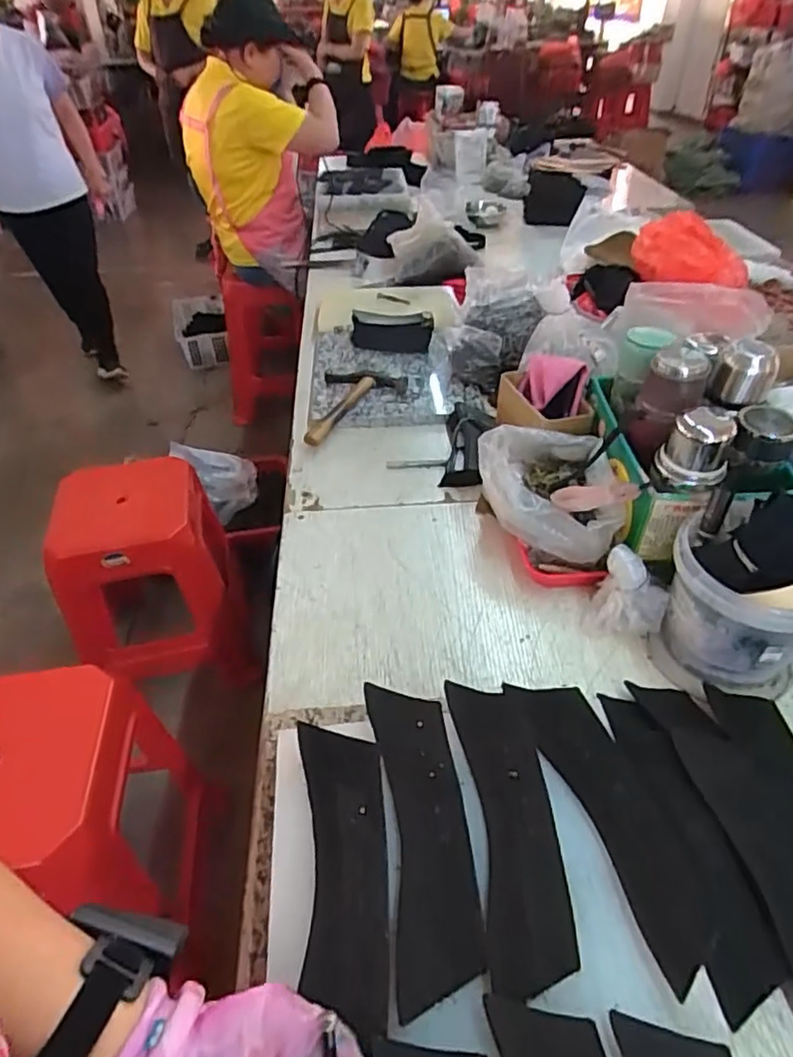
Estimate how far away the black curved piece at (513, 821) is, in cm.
49.3
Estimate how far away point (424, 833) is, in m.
0.480
